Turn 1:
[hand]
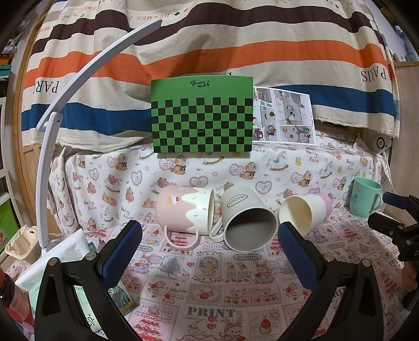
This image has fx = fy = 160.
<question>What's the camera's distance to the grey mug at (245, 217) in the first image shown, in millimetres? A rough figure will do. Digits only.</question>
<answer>279</answer>
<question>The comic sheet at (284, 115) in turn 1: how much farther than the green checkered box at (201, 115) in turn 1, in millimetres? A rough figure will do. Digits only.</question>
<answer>120</answer>
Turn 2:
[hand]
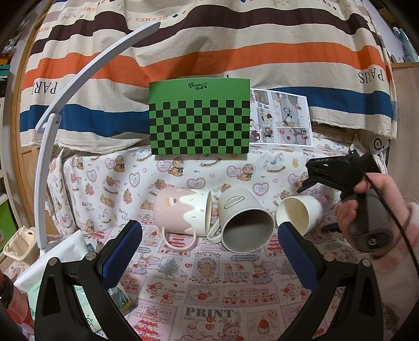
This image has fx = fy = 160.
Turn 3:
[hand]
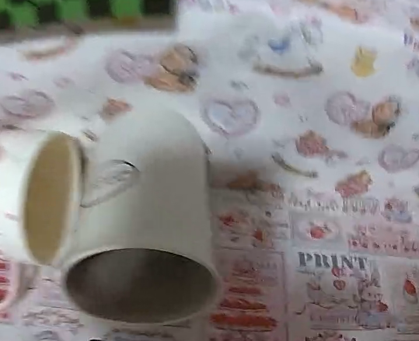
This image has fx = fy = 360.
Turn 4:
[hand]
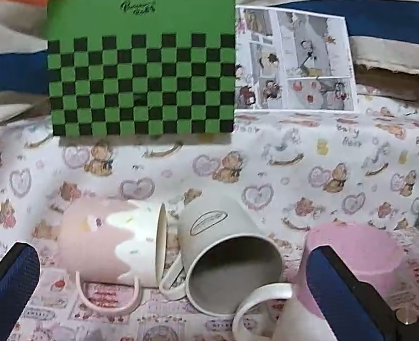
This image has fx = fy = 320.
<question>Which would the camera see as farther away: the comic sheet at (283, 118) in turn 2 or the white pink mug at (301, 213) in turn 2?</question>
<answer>comic sheet</answer>
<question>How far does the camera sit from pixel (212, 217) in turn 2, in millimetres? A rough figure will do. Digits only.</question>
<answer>304</answer>
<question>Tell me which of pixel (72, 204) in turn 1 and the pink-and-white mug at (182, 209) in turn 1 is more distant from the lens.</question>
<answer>pixel (72, 204) in turn 1</answer>
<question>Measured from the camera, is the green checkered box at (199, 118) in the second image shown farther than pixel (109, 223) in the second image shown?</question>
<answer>No</answer>
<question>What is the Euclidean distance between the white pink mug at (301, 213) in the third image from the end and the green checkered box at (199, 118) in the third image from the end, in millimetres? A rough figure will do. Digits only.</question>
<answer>254</answer>
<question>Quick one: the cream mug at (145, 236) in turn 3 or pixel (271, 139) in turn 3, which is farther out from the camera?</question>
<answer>pixel (271, 139) in turn 3</answer>
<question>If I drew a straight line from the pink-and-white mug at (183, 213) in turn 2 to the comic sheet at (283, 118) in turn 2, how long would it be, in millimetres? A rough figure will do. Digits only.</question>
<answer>341</answer>
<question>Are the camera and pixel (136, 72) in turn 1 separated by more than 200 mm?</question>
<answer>Yes</answer>
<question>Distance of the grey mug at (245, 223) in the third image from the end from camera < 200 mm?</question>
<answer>No</answer>
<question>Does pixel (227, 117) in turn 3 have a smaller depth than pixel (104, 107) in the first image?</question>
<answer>Yes</answer>
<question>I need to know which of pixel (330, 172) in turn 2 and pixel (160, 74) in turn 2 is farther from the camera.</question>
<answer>pixel (160, 74) in turn 2</answer>
